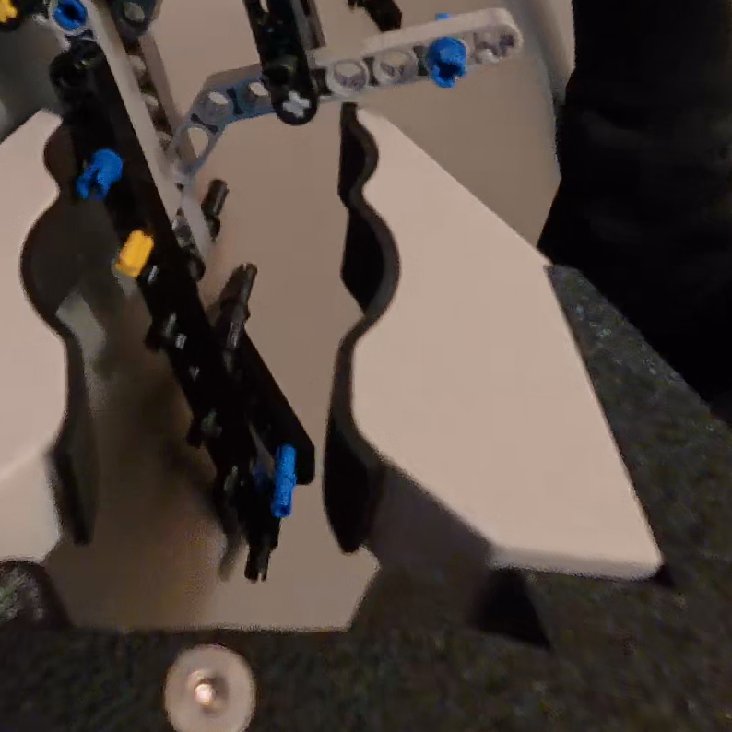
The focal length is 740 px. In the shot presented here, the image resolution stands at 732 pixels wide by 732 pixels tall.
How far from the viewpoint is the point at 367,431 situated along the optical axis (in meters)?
0.077

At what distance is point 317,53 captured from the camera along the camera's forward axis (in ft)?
0.370

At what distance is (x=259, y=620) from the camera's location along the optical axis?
0.194 meters

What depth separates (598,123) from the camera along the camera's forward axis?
44.4cm

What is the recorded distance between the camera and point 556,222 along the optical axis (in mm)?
480

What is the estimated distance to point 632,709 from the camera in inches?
2.55

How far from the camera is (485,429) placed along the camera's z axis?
0.080m

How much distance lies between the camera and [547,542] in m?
0.073
